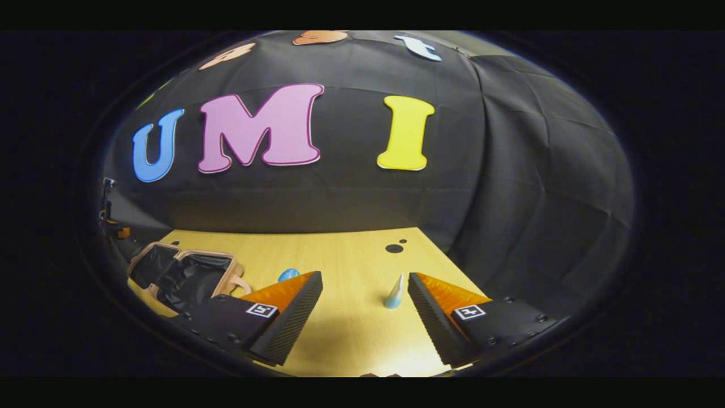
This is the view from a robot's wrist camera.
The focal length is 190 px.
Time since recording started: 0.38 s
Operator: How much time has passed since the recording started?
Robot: 0.38 s have passed since the recording started.
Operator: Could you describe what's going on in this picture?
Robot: A wide fisheye view shows a light wooden table with a few small items on it and gripper fingers reaching in from the bottom. Behind the table hangs a dark cloth decorated with big colorful letters.
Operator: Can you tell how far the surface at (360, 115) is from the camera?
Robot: 17.0 inches
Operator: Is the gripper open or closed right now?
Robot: It is open.
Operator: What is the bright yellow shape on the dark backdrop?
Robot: It is a large letter I.
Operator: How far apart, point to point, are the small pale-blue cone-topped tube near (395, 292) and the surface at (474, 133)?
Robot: 26.3 inches
